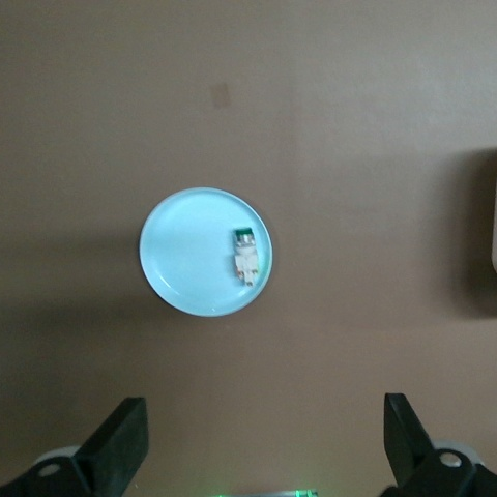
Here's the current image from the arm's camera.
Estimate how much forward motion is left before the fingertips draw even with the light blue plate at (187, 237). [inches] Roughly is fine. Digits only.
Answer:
16
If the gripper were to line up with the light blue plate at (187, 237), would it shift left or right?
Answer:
left
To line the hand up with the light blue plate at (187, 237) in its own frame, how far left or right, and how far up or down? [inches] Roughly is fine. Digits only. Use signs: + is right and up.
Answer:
[-6, 2]
